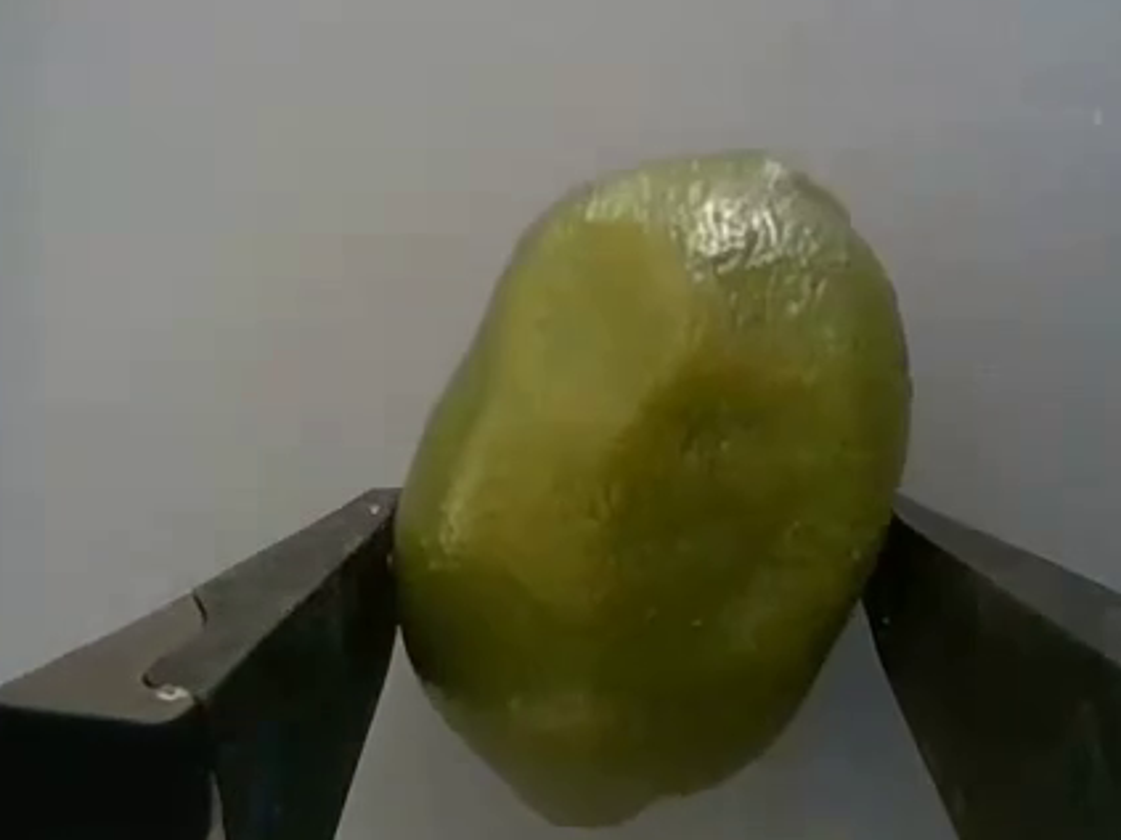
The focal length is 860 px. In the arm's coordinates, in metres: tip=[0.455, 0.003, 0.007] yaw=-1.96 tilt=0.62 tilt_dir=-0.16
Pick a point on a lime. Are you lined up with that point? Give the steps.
Lime: pixel (663, 478)
Where the gripper would land if it went straight down: (641, 529)
Offset right in the image ~ 0.005 m
Offset up in the image ~ 0.002 m
Image right, in the arm's axes = (cos(yaw), sin(yaw)) = (cos(-1.96), sin(-1.96)) = (-0.379, -0.925)
Image up, in the arm's axes = (-sin(yaw), cos(yaw)) = (0.925, -0.379)
Move = offset right * image right + offset up * image up = 0.005 * (-0.379, -0.925) + 0.002 * (0.925, -0.379) = (0.000, -0.005) m
New position = tip + move = (0.455, 0.003) + (0.000, -0.005) = (0.455, -0.002) m
Length of the move = sqrt(0.000**2 + (-0.005)**2) = 0.005 m
Lined up (within 0.02 m)? 0.005 < 0.02, so yes
